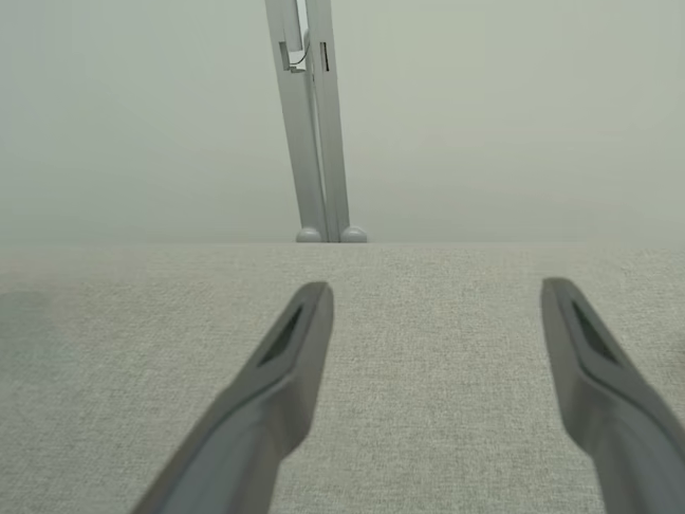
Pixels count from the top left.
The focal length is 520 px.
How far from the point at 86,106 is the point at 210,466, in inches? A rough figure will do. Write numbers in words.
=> thirty-two inches
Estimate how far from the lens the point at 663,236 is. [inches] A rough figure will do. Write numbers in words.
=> twenty-eight inches
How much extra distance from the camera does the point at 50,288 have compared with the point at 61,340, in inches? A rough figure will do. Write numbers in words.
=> three inches
